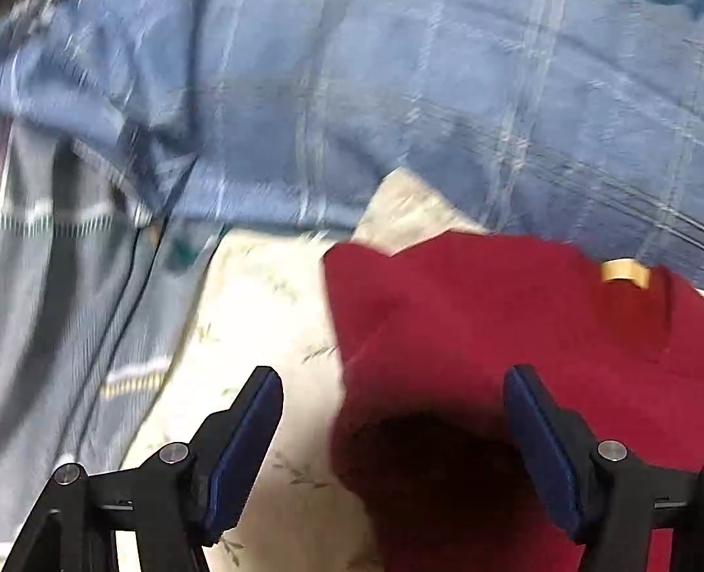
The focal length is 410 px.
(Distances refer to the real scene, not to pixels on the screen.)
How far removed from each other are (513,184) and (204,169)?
18.1cm

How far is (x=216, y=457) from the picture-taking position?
3.24 inches

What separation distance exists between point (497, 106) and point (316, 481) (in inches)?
7.71

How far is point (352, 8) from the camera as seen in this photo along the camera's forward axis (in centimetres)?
18.0

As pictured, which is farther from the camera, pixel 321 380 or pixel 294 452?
pixel 321 380

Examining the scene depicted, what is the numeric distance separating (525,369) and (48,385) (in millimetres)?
211

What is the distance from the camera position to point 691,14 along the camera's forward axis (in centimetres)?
13.8

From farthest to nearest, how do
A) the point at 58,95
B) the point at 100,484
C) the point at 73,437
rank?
1. the point at 58,95
2. the point at 73,437
3. the point at 100,484

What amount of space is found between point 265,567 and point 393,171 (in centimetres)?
19.2

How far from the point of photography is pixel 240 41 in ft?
0.634

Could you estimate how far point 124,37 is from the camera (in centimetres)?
19.0

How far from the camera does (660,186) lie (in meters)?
0.187

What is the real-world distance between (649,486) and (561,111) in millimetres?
190

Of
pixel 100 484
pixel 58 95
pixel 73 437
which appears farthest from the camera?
pixel 58 95

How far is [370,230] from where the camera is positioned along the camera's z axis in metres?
0.206

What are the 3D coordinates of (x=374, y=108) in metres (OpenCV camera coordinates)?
(0.010, -0.092, 0.199)

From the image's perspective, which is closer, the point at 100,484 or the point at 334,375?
the point at 100,484

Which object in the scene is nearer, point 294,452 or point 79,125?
point 294,452

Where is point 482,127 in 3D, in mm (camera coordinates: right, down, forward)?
(67, -82, 194)

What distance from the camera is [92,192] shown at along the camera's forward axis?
0.221 metres

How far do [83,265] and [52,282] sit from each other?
0.025 meters

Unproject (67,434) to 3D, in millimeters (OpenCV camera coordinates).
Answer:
(-133, 70, 148)

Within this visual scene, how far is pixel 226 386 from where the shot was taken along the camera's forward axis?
0.572 feet
